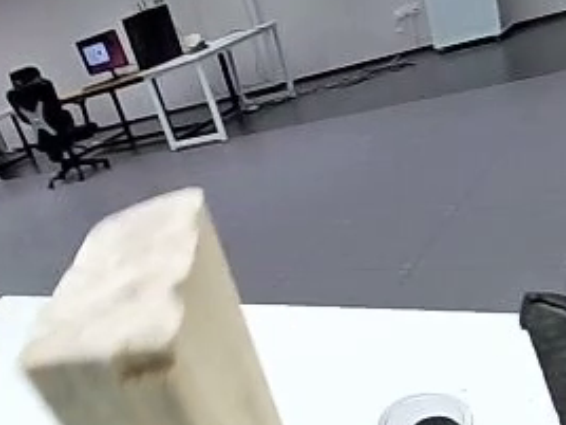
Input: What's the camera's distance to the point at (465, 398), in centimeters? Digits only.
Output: 42.0
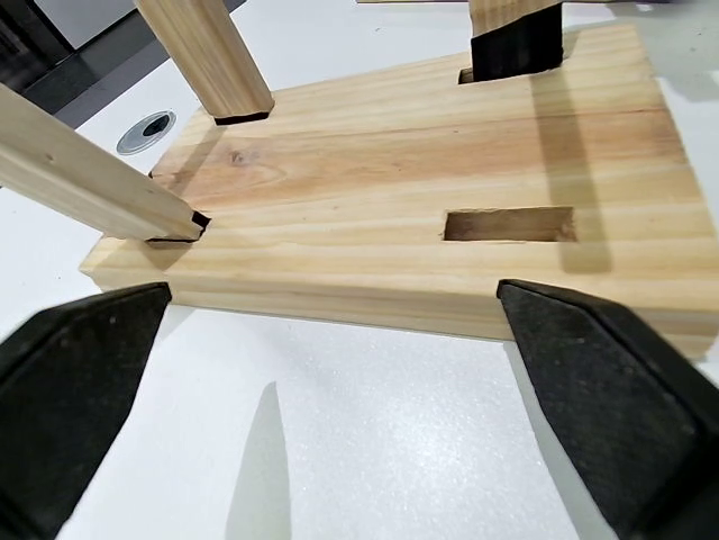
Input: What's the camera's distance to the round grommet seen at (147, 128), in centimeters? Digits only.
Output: 31.9
